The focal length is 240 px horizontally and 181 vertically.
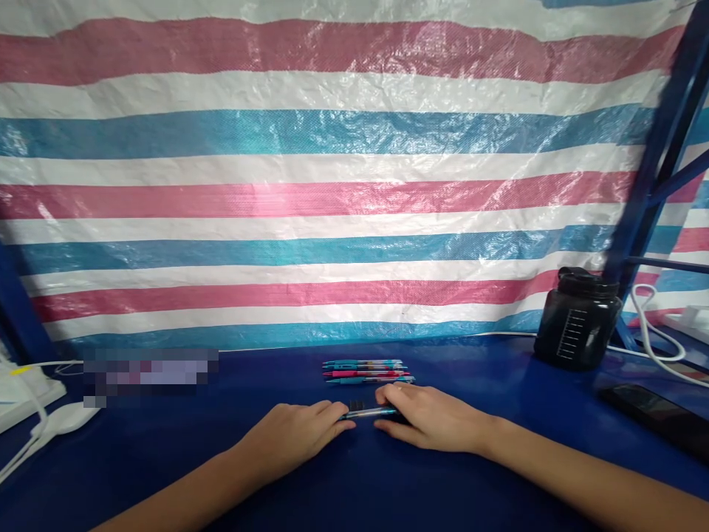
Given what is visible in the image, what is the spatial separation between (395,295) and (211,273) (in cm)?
40.9

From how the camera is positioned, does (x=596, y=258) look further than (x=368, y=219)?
Yes

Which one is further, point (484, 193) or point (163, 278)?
point (163, 278)

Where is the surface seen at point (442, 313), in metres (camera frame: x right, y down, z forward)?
(0.194, 0.140, 0.520)

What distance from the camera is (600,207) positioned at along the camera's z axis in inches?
18.64

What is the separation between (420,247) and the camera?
0.499 meters

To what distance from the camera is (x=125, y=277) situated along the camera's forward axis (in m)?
0.499

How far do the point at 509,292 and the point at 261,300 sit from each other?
0.552 meters

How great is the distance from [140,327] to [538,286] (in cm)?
92.2

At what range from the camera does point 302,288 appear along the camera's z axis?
20.98 inches

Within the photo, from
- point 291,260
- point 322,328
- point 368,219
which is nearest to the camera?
point 368,219

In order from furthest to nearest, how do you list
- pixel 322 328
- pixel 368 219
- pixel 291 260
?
pixel 322 328 > pixel 291 260 > pixel 368 219

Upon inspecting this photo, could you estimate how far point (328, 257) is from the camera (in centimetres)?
49.7

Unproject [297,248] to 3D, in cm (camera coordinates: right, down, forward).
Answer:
(-11.5, -4.7, 48.0)

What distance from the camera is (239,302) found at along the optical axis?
544mm

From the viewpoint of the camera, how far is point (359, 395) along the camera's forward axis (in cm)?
35.6

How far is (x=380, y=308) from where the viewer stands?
0.541 metres

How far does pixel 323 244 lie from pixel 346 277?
0.367 feet

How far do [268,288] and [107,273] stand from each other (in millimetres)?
314

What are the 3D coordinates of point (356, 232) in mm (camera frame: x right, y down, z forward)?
(4, -88, 465)

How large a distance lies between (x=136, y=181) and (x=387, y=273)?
20.87 inches

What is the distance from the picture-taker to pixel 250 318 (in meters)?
0.554
